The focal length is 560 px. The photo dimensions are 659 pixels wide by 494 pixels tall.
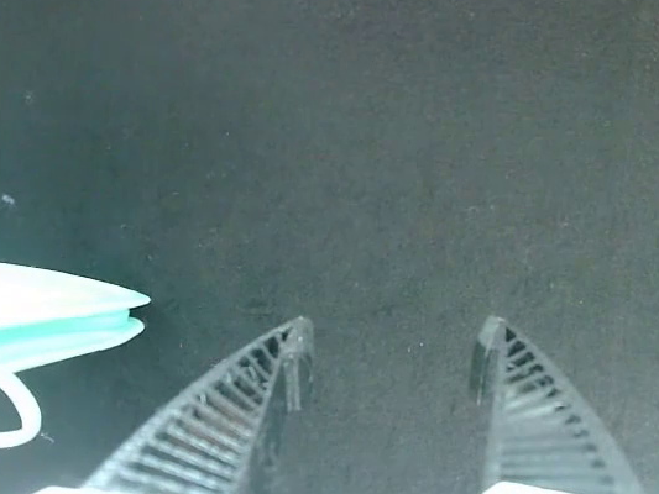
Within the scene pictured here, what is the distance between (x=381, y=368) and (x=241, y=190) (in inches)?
4.61

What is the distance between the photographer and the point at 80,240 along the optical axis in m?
0.29

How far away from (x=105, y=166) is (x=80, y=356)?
0.10 metres

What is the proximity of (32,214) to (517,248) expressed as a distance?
9.90 inches

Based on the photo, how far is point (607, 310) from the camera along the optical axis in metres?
0.28

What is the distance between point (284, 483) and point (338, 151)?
0.559 feet

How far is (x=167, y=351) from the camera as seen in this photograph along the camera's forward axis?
0.936 ft

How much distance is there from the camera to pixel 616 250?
281 millimetres

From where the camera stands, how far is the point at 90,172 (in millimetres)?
299

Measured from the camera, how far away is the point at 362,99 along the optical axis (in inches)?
11.74

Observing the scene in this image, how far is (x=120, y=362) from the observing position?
28.6 centimetres

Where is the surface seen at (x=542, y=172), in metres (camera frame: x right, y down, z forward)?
(0.111, -0.039, 0.288)

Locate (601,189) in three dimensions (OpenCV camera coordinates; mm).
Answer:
(141, -30, 285)

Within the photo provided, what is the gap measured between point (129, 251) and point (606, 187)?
0.817 ft

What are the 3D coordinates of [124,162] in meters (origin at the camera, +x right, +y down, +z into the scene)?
(-0.108, -0.044, 0.299)

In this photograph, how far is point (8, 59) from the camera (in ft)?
1.01

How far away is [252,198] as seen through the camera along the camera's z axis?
11.58 inches

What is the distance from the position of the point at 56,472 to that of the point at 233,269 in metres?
0.13
